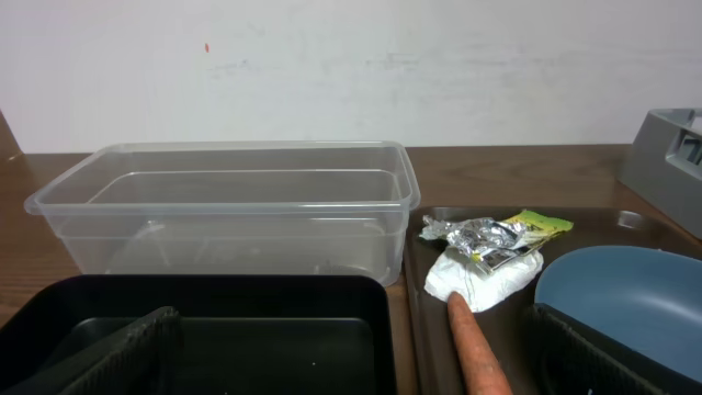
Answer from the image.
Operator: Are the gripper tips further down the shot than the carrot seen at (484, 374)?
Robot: No.
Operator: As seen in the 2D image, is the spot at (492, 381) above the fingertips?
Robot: No.
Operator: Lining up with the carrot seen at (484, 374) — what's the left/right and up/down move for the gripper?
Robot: Right: 3.4 inches and down: 5.2 inches.
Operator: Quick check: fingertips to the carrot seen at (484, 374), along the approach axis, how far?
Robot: About 3.4 inches.
